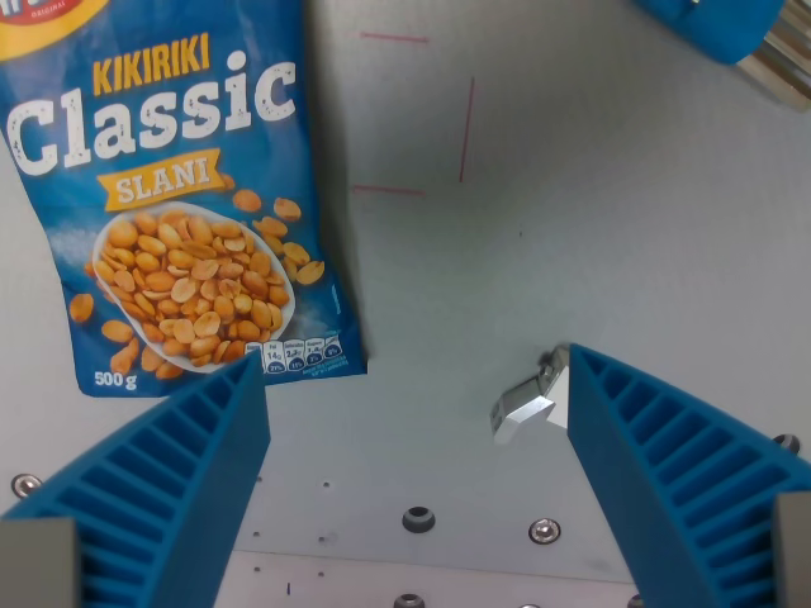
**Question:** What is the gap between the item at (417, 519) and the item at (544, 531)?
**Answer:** 54 millimetres

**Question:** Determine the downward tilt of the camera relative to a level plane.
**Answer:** 66°

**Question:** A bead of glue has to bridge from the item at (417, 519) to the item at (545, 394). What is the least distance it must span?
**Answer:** 67 millimetres

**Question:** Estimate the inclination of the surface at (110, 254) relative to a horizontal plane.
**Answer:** 15°

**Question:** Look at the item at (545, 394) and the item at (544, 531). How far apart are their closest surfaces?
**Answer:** 71 millimetres

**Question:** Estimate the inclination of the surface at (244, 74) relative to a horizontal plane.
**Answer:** 8°

